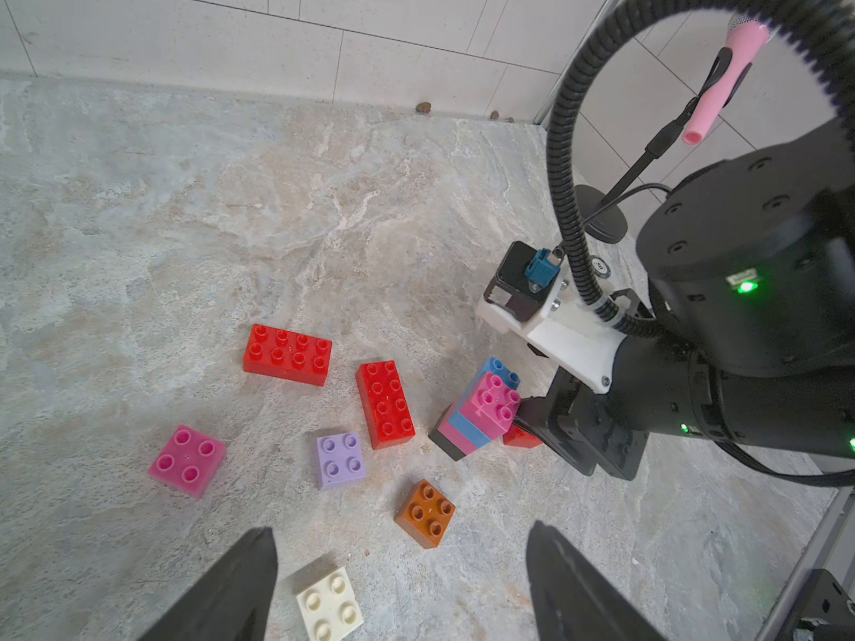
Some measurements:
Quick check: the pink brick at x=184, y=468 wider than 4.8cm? No.
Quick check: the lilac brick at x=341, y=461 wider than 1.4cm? Yes.
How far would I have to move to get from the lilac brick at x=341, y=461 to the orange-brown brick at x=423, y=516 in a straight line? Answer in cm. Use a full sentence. The vector from the lilac brick at x=341, y=461 to the orange-brown brick at x=423, y=516 has a length of 6.8cm.
